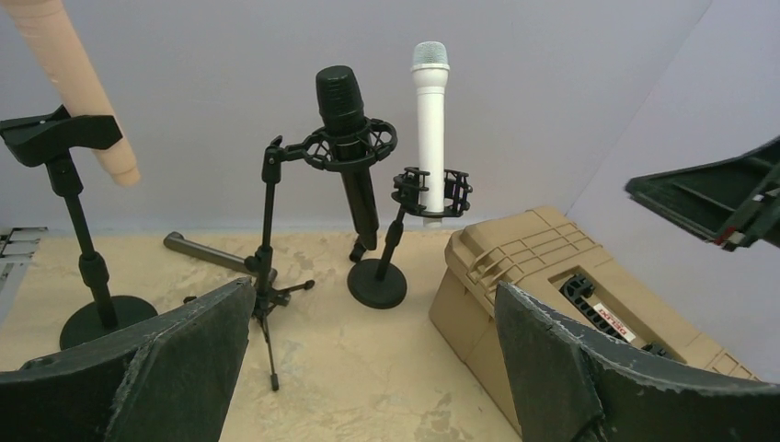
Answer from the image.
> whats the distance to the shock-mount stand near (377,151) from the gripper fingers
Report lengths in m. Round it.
approximately 0.27 m
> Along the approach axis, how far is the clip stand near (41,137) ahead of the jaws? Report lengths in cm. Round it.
approximately 19 cm
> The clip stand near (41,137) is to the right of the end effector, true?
no
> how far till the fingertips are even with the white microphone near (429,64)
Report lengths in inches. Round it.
approximately 15 in
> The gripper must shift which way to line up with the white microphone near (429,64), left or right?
right
